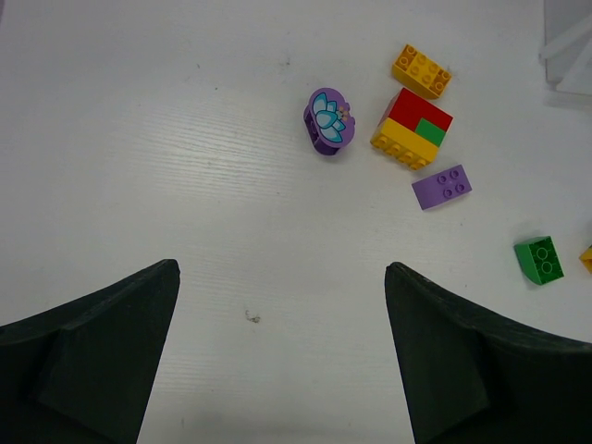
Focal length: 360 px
1. Once the image is turned upside down by a half-turn rotation, is the purple lego at 329,122 on the left or right of the green lego at 537,254?
right
2. In the camera view, does sliding the green lego at 537,254 away from the purple lego at 329,122 mean moving it left or right?
right
3. If the photo were flipped upside down, which of the green lego at 537,254 or the yellow brick at 416,71 would end up nearer the top edge?
the green lego
